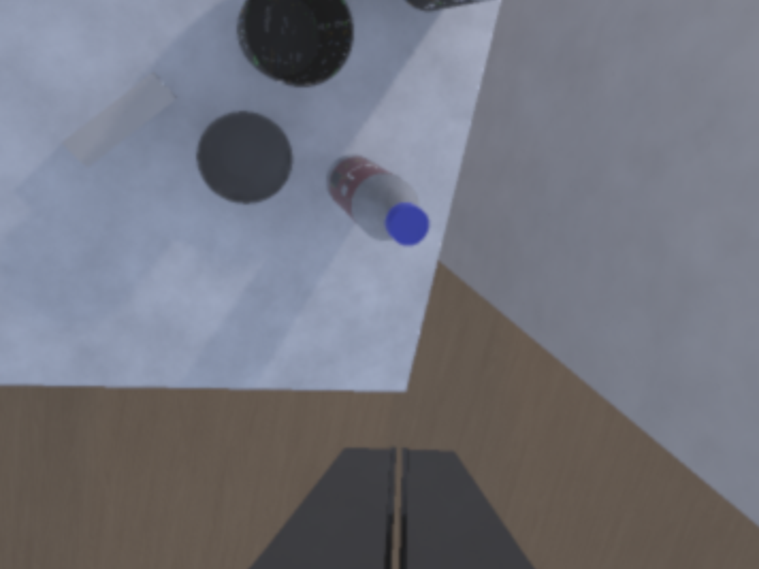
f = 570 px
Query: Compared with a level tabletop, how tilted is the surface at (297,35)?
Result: 0 degrees.
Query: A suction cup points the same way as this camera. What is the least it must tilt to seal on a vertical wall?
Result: 63 degrees.
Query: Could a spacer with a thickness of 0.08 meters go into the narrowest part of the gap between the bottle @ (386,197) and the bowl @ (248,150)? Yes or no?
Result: No.
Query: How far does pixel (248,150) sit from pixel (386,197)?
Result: 0.16 meters.
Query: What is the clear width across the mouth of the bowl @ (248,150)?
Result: 0.08 meters.
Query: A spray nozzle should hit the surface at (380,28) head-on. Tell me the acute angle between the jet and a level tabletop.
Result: 90 degrees.
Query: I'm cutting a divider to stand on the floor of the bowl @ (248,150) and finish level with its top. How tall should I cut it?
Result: 0.02 meters.
